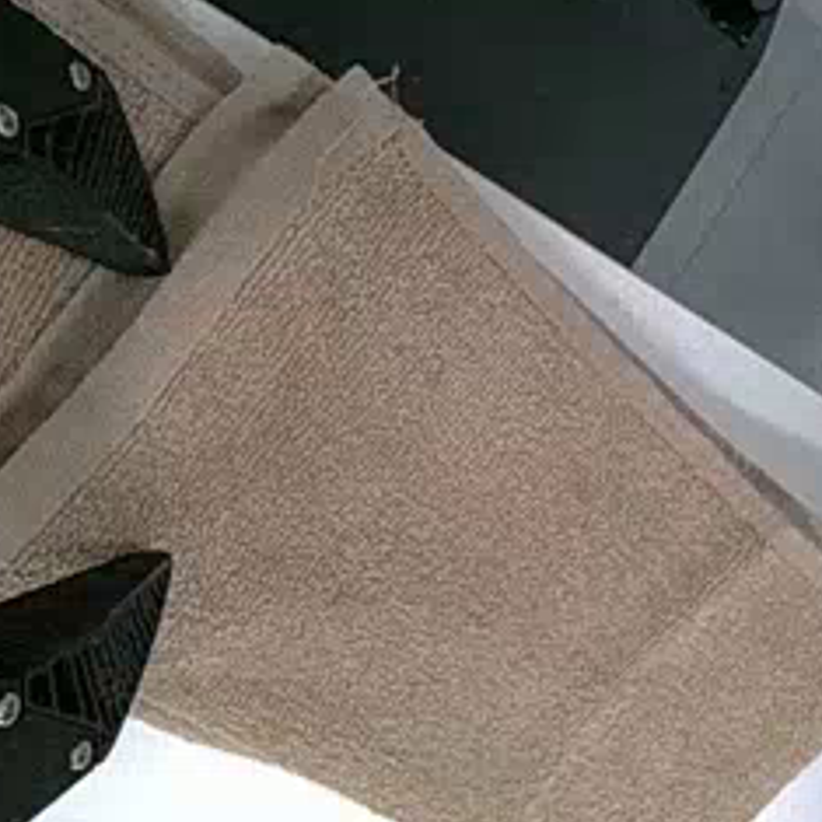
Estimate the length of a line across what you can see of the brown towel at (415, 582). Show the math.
Real span ≈ 16.5 cm
Edges: (248, 755), (631, 361)
Span in the image = √((631 - 248)² + (755 - 361)²) = 549 px
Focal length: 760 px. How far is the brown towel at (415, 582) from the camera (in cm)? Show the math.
Depth = focal length · real span / span in the image = 760 · 16.5 / 549 = 22.8 cm
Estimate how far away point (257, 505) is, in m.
0.21
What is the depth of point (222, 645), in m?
0.21
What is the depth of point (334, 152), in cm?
18.4
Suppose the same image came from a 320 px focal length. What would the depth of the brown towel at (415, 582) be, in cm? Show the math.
Depth = focal length · real span / span in the image = 320 · 16.5 / 549 = 9.6 cm
